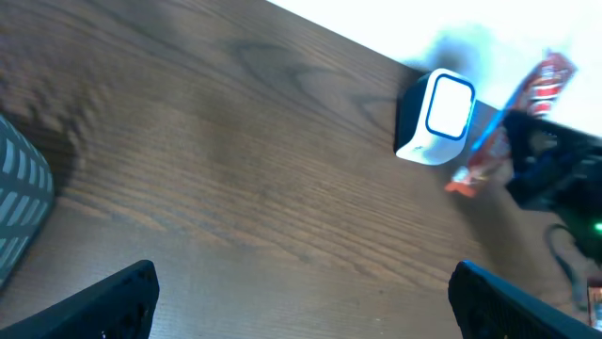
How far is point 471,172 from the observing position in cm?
37.1

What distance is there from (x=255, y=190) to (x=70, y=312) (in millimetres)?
328

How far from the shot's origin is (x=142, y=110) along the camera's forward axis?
36.2 centimetres

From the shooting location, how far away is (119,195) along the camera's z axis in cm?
33.5

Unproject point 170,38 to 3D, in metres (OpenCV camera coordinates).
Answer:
(-0.171, -0.171, 0.392)

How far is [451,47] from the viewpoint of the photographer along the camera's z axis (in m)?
0.472

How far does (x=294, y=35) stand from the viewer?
46.0 cm

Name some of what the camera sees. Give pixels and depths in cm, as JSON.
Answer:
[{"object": "packet", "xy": [486, 158], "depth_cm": 34.8}, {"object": "scanner", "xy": [435, 119], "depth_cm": 42.9}]

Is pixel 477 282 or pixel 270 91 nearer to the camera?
pixel 477 282

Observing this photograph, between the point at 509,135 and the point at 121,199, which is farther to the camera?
the point at 121,199

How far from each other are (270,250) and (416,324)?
0.787ft

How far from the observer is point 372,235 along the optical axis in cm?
43.6

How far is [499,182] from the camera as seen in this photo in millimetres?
551

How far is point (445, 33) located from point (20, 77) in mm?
539

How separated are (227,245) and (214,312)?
0.075 metres

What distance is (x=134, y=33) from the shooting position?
0.377 metres

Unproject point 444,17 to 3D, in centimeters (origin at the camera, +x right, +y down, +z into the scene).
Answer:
(19.7, -21.3, 42.1)

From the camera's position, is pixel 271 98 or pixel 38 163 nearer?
pixel 38 163
